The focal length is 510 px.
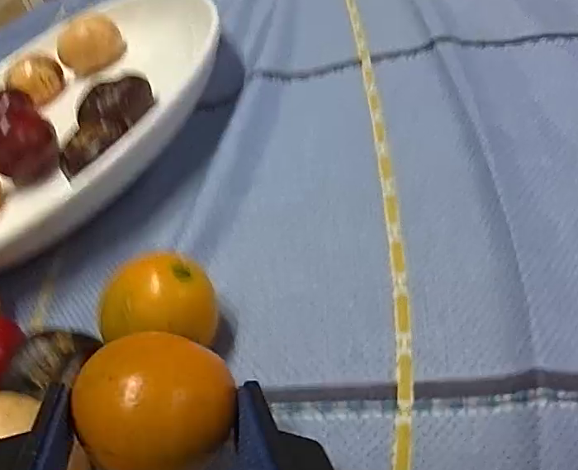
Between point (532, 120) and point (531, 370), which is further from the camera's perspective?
point (532, 120)

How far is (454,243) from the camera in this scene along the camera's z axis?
0.16m

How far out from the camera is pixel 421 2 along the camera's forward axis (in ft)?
0.86

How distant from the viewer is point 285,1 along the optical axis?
31.7cm

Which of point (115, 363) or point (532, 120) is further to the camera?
point (532, 120)

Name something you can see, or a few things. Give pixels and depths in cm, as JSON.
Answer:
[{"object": "orange", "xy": [153, 410], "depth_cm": 10.4}]

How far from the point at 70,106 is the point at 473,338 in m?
0.29

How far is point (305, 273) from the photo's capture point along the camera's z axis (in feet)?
0.56

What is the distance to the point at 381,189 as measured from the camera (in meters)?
0.19

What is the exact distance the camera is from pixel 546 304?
0.450 feet

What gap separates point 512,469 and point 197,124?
207 mm

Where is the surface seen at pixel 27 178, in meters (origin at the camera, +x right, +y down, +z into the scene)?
(-0.146, -0.034, 0.259)

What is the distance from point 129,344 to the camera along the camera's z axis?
11.7cm

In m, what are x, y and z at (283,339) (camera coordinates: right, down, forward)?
(-0.001, 0.033, 0.158)

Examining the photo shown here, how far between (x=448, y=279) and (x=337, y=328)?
39mm

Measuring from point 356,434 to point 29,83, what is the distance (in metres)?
0.31

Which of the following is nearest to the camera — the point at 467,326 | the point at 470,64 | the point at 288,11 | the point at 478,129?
the point at 467,326

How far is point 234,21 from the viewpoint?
1.047 feet
